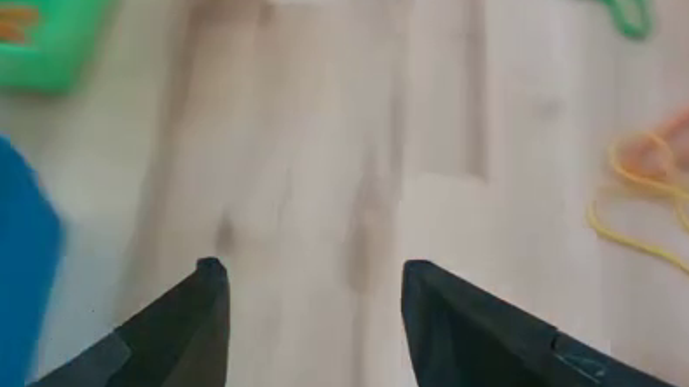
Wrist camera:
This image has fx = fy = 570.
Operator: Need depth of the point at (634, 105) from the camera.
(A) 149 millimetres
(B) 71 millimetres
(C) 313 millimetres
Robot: (C) 313 millimetres
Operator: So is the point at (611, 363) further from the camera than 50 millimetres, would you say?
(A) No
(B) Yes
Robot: (B) Yes
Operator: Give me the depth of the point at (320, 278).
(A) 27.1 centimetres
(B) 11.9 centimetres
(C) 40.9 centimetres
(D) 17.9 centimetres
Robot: (A) 27.1 centimetres
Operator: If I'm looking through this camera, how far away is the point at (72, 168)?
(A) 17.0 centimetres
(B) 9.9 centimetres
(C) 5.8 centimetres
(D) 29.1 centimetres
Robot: (D) 29.1 centimetres
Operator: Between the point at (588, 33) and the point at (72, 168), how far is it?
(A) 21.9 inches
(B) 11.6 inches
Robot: (B) 11.6 inches
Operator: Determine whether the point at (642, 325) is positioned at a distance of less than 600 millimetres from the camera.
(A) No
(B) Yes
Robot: (B) Yes
